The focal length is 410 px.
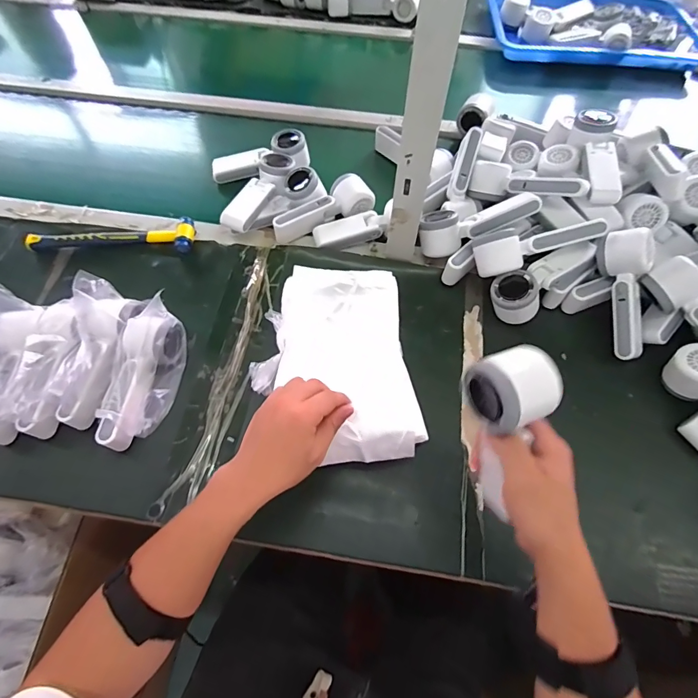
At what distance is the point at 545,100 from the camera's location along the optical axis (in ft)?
3.037

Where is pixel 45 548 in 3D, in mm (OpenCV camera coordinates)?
(-473, 311, 640)

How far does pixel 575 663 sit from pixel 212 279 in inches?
22.98

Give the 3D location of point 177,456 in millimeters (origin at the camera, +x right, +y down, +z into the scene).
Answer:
(-203, 127, 485)

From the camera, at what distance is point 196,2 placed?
1.031 meters

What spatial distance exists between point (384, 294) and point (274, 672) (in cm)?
49.7

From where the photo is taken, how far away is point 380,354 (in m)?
0.505

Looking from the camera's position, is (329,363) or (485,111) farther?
(485,111)

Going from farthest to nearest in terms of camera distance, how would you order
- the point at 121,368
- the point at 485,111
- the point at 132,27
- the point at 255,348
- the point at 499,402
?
1. the point at 132,27
2. the point at 485,111
3. the point at 255,348
4. the point at 121,368
5. the point at 499,402

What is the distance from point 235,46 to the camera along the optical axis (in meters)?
1.547

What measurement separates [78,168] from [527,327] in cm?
152.2

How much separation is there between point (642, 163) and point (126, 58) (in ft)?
4.269

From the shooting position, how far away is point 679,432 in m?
0.513

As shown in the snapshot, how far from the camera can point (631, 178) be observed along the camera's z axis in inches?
25.20

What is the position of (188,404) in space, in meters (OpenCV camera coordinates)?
(-0.203, 0.070, 0.520)

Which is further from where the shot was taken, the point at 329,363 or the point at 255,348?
the point at 255,348

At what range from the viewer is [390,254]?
60.6 centimetres

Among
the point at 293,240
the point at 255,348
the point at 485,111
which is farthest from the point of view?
the point at 485,111

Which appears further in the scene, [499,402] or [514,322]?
[514,322]

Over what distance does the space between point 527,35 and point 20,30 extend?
1.597 metres

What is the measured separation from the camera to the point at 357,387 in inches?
19.30

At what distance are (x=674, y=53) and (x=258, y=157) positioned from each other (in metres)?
0.951

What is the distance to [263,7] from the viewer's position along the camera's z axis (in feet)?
3.387
